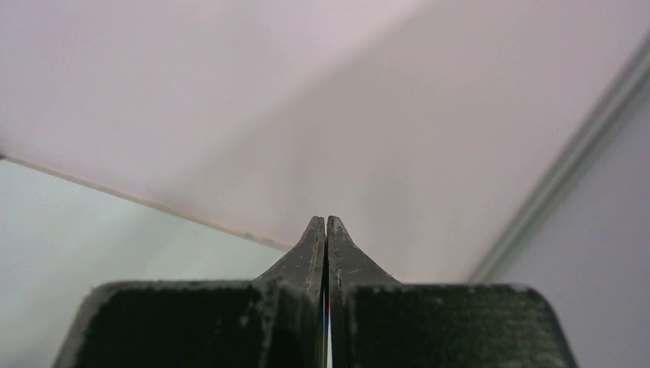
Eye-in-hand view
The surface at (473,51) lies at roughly 490 mm from the camera.
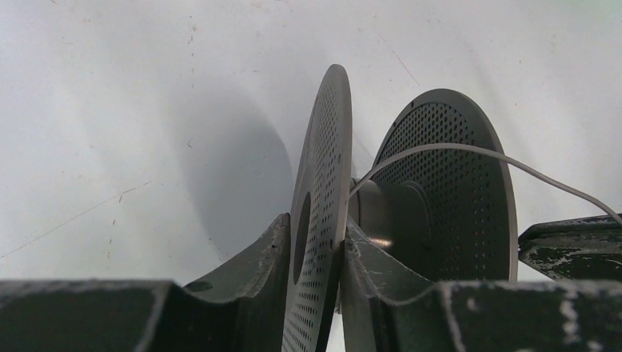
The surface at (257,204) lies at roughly 305 mm from the camera.
